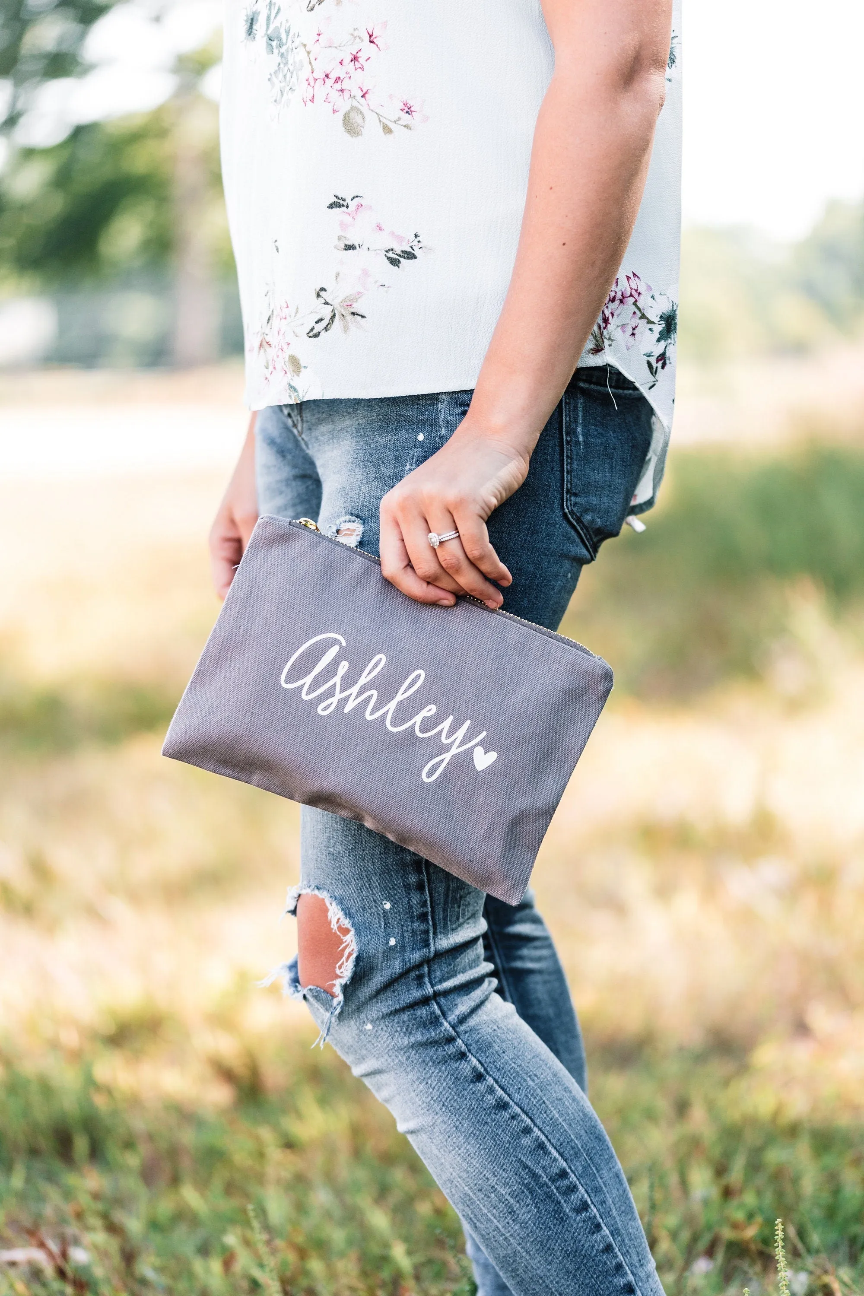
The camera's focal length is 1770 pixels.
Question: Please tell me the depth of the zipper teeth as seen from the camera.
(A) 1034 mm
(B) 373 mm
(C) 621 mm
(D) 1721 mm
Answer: A

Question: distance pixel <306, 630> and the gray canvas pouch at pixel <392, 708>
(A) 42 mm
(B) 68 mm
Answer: B

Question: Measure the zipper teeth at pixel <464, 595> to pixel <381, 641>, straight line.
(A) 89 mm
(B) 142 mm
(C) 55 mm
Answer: C

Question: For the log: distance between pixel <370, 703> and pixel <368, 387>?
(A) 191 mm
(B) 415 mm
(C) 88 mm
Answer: A

